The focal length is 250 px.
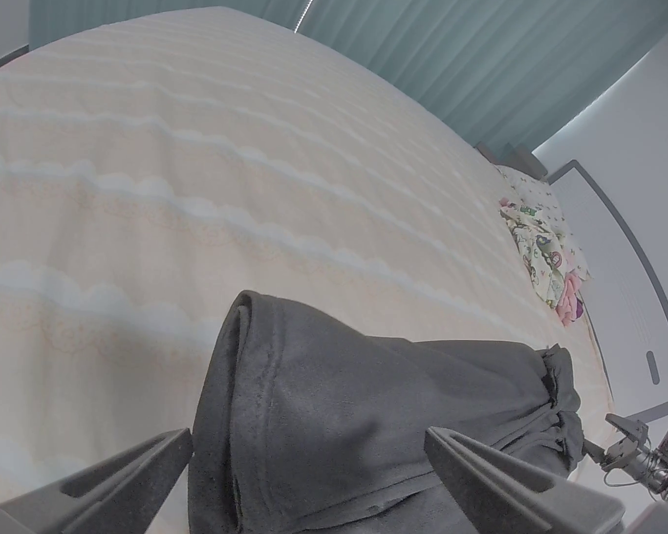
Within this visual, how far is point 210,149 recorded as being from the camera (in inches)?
7.03

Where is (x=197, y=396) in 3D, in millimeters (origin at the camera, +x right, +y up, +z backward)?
(-58, -54, -89)

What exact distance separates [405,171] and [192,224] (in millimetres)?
321

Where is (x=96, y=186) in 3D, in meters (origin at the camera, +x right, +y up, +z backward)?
(-0.139, 0.055, -0.113)

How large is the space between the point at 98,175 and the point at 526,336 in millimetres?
516

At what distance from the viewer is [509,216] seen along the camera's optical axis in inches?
25.41

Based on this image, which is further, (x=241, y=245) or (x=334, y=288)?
(x=334, y=288)

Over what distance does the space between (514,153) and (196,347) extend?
7.236 feet

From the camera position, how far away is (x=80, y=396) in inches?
2.43

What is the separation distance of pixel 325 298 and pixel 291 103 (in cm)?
28.0

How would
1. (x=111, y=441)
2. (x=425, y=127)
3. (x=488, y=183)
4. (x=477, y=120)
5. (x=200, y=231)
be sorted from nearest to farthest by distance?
1. (x=111, y=441)
2. (x=200, y=231)
3. (x=425, y=127)
4. (x=488, y=183)
5. (x=477, y=120)

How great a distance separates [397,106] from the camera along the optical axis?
0.695 metres

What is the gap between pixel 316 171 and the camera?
0.236 meters

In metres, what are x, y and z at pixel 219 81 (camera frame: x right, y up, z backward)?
(-0.129, 0.230, -0.259)

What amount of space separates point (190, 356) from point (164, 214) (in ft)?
0.280

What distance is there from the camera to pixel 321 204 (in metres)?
0.210

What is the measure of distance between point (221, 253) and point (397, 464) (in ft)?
0.494

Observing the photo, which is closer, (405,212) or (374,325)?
(374,325)

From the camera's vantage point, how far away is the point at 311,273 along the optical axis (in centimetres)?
16.3

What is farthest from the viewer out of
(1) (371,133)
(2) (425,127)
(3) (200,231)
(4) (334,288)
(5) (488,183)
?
(5) (488,183)

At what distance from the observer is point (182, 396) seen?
0.086 m

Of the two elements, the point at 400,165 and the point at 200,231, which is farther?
the point at 400,165

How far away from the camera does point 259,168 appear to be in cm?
19.5
